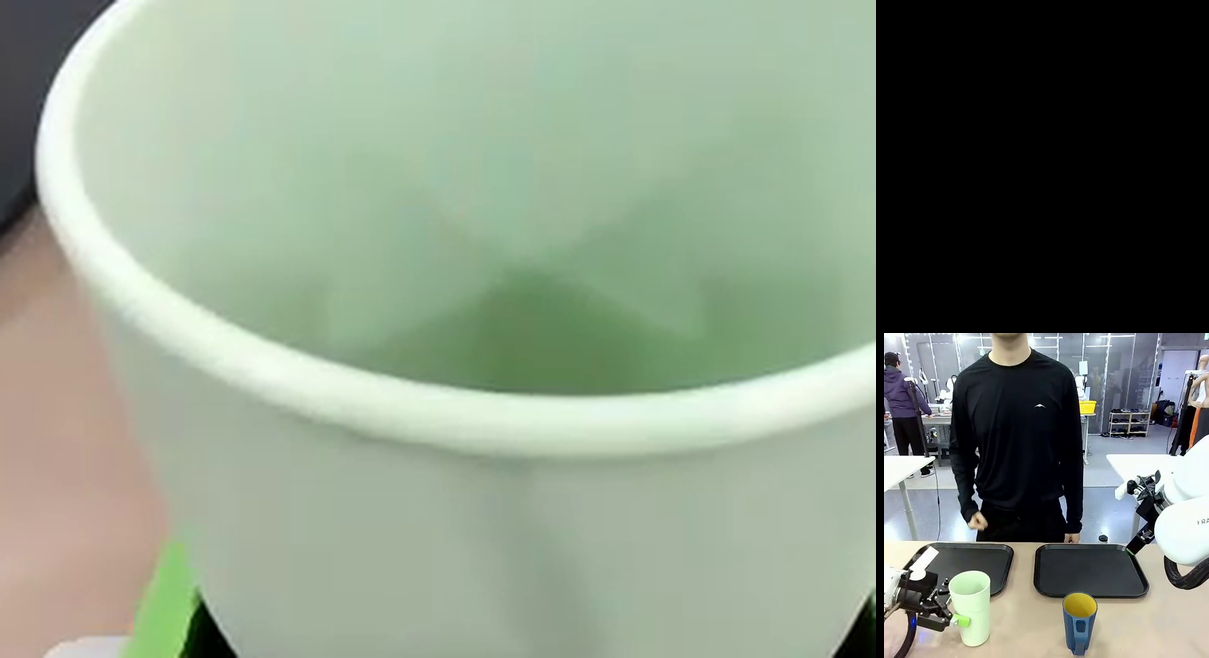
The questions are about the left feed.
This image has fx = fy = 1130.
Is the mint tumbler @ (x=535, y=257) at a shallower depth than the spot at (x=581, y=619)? no
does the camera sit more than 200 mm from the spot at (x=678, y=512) no
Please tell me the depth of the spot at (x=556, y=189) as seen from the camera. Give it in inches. 5.2 in
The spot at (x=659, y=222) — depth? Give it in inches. 5.2 in
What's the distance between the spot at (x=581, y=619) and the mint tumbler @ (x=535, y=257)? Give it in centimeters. 7.1 cm
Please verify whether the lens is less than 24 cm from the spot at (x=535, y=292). yes
